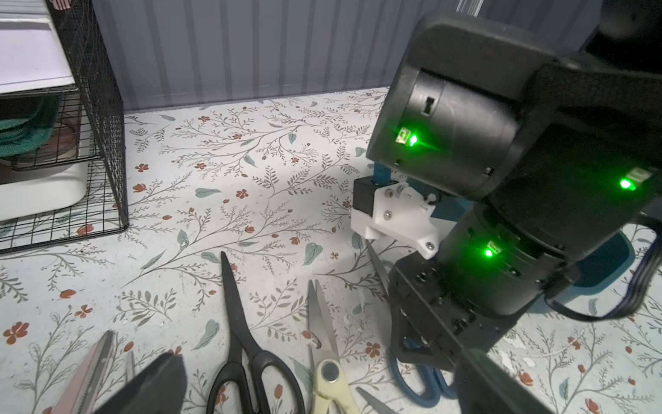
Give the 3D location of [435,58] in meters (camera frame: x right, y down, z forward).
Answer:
(0.041, -0.056, 0.117)

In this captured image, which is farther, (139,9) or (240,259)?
(139,9)

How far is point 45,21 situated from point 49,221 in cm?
20.6

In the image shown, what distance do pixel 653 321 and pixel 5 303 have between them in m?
0.658

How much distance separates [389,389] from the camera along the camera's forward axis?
24.9 cm

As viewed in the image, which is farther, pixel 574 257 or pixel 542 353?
pixel 542 353

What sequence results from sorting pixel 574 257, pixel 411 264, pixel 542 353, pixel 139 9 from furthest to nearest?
1. pixel 139 9
2. pixel 542 353
3. pixel 411 264
4. pixel 574 257

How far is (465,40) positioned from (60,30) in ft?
0.836

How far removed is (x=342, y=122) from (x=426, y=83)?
447 mm

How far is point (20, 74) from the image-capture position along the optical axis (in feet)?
0.622

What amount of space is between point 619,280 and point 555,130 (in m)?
0.394

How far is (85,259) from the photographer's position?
0.901ft

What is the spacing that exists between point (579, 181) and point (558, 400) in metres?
0.243

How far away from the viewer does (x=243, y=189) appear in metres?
0.383

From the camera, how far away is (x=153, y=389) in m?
0.077

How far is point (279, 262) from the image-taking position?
313mm

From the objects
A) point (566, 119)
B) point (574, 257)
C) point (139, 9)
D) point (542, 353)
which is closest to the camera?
point (566, 119)

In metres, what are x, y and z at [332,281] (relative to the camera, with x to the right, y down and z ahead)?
(0.001, 0.074, 0.309)

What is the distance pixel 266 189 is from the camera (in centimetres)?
38.9

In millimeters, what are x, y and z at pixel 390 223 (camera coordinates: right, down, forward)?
(46, 12, 229)

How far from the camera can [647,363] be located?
1.011 ft

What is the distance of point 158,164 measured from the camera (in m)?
0.386

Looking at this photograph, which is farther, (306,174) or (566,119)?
(306,174)
